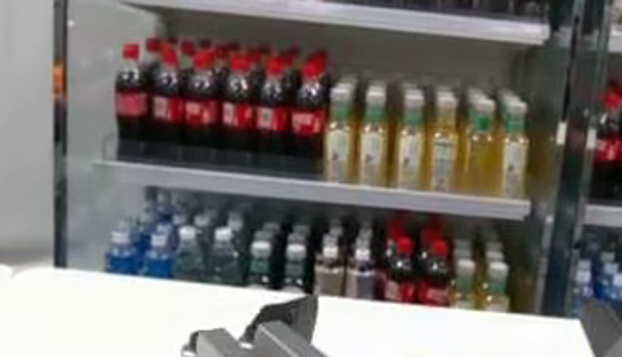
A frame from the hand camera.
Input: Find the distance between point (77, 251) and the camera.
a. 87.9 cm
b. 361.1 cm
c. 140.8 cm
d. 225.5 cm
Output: c
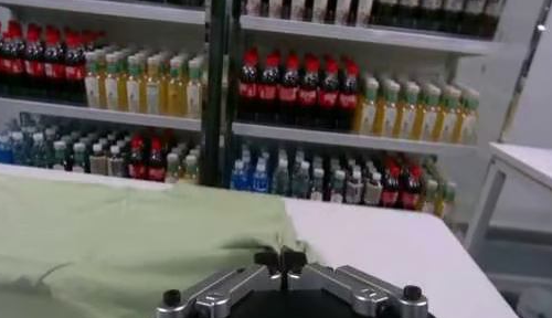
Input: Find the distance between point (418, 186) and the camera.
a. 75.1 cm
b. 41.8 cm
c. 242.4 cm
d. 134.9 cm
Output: d
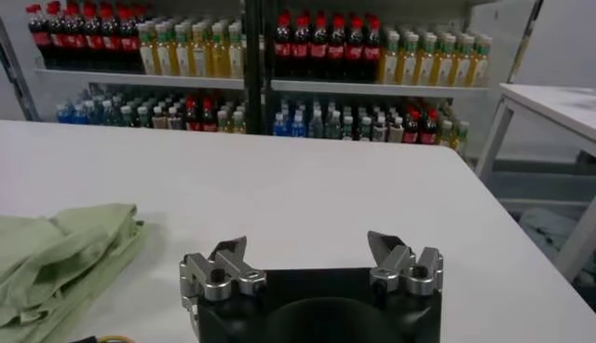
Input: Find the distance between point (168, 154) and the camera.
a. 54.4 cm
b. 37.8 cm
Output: a
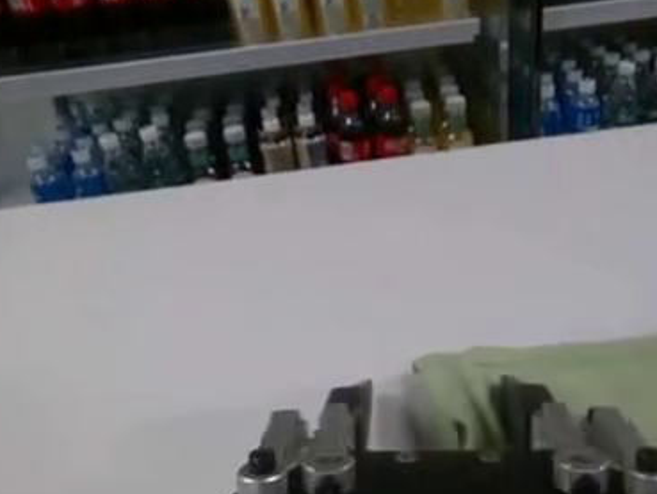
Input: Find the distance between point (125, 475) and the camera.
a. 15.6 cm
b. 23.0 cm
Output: b
